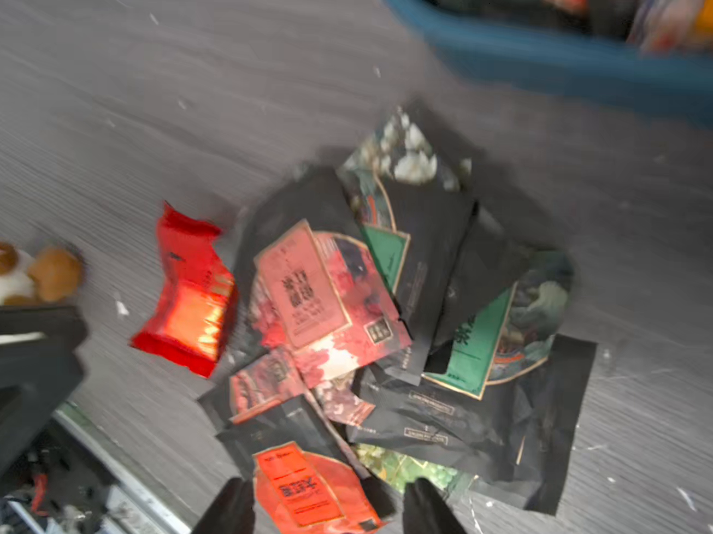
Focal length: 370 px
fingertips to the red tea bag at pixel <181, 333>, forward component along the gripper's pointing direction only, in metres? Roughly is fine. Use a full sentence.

For the fingertips to be even with the red tea bag at pixel <181, 333>, the arm must advance 0.11 meters.

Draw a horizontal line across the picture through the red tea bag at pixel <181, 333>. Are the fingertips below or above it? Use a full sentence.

The fingertips appear below the red tea bag at pixel <181, 333> in the picture.

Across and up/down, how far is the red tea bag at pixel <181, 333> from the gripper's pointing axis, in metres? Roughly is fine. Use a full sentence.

The sideways and vertical offset from the gripper's axis to the red tea bag at pixel <181, 333> is 0.09 meters left and 0.03 meters down.

